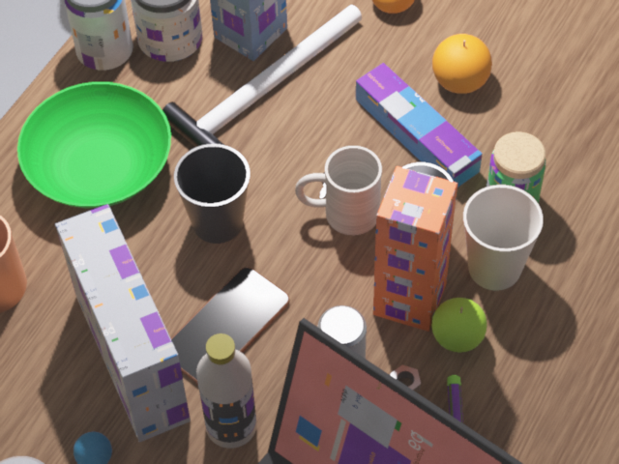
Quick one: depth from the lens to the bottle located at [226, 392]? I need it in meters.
1.60

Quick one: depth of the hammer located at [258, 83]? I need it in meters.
1.97

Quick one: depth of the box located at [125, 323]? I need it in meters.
1.62

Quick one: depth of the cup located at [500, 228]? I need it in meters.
1.82

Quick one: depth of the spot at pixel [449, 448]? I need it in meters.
1.51

